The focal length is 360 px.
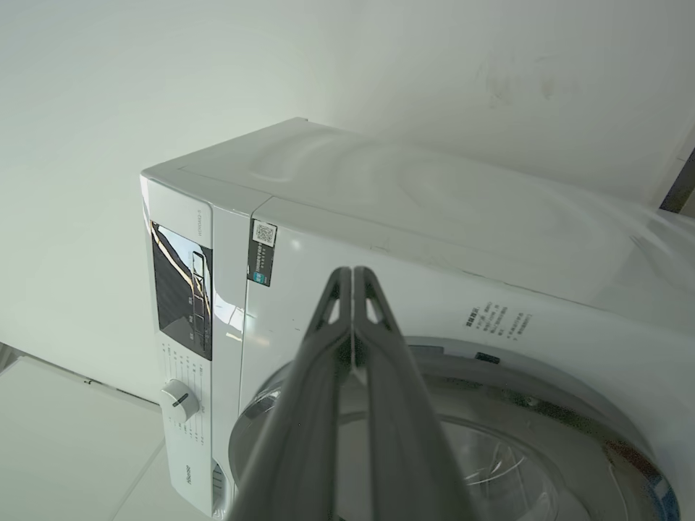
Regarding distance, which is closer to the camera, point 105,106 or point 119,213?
point 105,106

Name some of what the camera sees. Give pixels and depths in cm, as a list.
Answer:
- control dial [178,401]: 45.3 cm
- door [523,406]: 27.5 cm

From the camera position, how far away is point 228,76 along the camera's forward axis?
86.4 centimetres

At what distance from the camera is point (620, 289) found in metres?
0.32

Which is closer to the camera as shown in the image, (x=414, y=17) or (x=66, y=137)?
(x=414, y=17)

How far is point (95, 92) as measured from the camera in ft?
3.17

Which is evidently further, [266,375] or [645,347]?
[266,375]

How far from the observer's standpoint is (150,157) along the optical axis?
3.339 ft

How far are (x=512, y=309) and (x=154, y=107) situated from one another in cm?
103.1

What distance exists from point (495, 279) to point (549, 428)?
130mm

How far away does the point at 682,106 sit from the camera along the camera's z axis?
67.7cm

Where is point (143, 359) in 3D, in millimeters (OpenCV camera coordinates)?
(-836, 405, 1456)

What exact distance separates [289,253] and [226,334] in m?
0.14

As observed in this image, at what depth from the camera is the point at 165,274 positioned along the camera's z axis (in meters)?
0.39

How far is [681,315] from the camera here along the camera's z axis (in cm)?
29.8

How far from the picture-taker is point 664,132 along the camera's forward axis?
708 millimetres

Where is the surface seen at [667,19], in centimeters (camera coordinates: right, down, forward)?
(59.4, -44.6, 61.9)

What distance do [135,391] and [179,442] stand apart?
4.288 feet
